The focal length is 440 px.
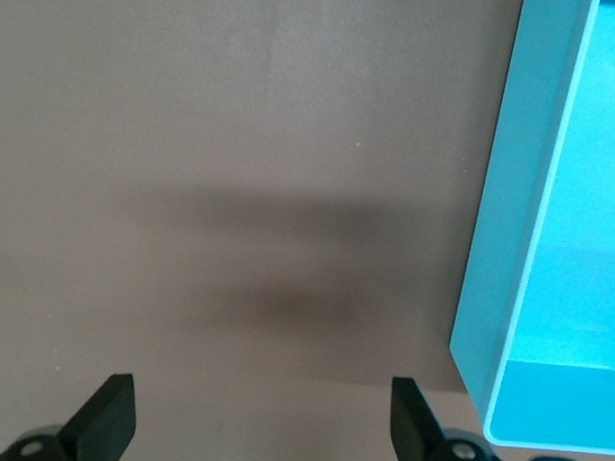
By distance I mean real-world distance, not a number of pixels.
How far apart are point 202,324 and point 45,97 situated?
0.220 meters

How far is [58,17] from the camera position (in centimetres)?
31.3

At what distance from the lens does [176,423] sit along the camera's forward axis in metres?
0.403

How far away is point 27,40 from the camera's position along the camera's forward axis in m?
0.316

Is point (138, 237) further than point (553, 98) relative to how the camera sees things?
Yes

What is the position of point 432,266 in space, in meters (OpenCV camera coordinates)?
(0.105, 0.030, 0.370)

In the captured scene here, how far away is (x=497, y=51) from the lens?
328mm

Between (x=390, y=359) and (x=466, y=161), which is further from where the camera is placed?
(x=390, y=359)

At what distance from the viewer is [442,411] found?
1.334 ft

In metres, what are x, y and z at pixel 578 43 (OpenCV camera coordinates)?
(0.146, -0.101, 0.237)

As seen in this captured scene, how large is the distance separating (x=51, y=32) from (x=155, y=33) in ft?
0.254

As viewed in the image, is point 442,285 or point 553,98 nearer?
point 553,98

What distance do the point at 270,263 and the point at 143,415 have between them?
192mm

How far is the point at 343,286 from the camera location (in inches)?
14.67

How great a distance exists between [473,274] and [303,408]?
19.4 cm

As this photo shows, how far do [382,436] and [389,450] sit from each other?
0.056 feet

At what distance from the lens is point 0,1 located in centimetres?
30.9

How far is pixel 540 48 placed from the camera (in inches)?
11.08

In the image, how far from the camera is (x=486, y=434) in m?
0.297

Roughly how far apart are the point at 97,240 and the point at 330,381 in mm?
236

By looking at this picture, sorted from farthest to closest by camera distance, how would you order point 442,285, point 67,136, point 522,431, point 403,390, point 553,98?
point 442,285, point 67,136, point 522,431, point 553,98, point 403,390

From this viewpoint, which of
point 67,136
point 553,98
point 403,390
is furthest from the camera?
point 67,136

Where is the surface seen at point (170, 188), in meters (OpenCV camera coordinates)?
(-0.110, -0.034, 0.347)
